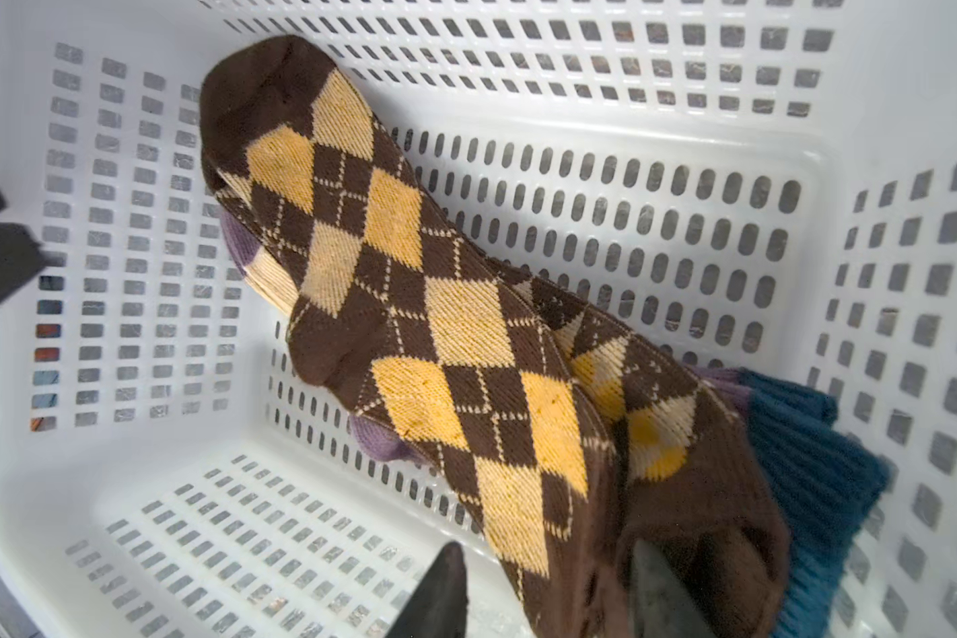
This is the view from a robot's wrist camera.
### How far in front of the end effector tip, along its axis, is the argyle sock at (422, 340)? Answer in a sentence.
Counting only the direction the gripper points, the argyle sock at (422, 340) is ahead of the jaw tips by 80 millimeters.

### By how much, and which way, is the argyle sock at (422, 340) off to the side of the gripper? Answer in a sentence.
For the fingers to line up with the argyle sock at (422, 340), the hand should shift 45 millimeters left.

